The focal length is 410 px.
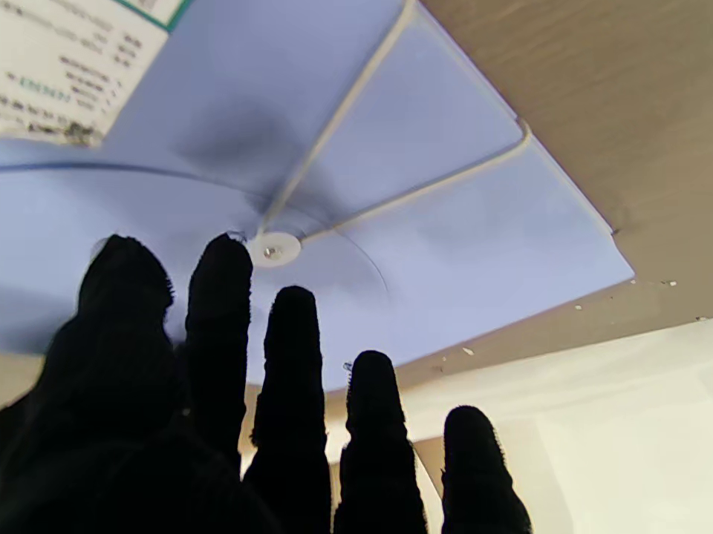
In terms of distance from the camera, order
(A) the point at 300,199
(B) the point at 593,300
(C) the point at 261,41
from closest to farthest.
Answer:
(C) the point at 261,41 < (A) the point at 300,199 < (B) the point at 593,300

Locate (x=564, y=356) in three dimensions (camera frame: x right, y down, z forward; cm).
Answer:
(22.0, 9.7, 47.2)

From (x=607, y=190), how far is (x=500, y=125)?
8.1 centimetres

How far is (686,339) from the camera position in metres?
0.441

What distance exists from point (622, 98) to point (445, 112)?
0.205ft

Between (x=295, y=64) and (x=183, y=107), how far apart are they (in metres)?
0.036

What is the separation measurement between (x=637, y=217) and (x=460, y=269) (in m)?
0.089

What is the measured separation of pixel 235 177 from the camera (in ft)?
0.484

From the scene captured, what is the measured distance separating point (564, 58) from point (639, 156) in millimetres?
75

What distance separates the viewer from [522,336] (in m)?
0.393

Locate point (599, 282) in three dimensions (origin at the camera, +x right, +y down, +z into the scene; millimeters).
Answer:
(163, 11, 302)

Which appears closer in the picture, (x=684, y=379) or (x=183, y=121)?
(x=183, y=121)

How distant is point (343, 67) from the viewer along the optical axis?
0.120 meters

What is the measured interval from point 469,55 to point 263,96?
0.062 meters

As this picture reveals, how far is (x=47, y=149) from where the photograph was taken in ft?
0.386

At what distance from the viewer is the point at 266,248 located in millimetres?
191

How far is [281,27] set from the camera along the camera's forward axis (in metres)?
0.105

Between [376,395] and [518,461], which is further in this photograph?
[518,461]

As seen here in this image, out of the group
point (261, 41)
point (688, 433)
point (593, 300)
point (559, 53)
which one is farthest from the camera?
point (688, 433)

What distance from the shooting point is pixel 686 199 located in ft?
0.732

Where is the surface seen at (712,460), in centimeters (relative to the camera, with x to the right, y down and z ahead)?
(30.9, 17.1, 39.8)

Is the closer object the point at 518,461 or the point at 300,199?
the point at 300,199

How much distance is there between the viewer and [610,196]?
0.210m
